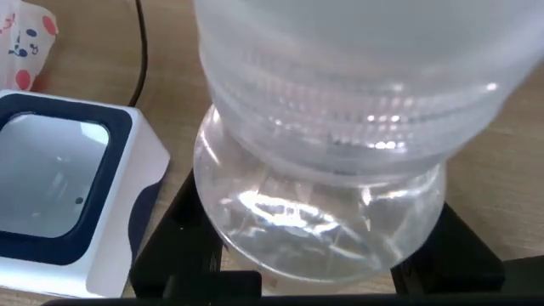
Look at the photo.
How far off is pixel column 452, row 174 from pixel column 481, row 222 in cm? Roughly is fine.
5cm.

what depth is pixel column 486, row 234 at
I need it in cm. Roughly is fine.
23cm.

So how far away from us is pixel column 481, row 222 in this picture in cm? Roughly is fine.
24cm.

Tell me the distance from the viewpoint to pixel column 452, row 174. I need it in cm. Roughly is fine.
25cm.

